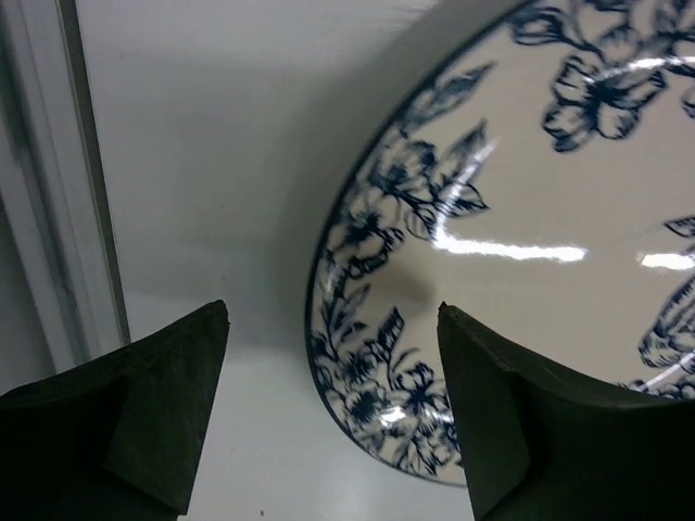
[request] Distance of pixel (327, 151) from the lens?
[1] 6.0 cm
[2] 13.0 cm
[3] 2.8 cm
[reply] [2] 13.0 cm
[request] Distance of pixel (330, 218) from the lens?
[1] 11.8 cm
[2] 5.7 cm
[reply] [1] 11.8 cm
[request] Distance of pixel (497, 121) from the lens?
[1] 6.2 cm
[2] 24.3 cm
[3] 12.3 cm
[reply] [3] 12.3 cm
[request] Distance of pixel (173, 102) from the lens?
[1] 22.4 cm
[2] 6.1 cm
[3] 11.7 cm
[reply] [3] 11.7 cm
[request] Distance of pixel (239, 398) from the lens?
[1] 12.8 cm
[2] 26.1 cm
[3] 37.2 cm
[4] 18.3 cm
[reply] [4] 18.3 cm
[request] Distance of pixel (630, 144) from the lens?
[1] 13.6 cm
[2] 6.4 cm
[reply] [1] 13.6 cm
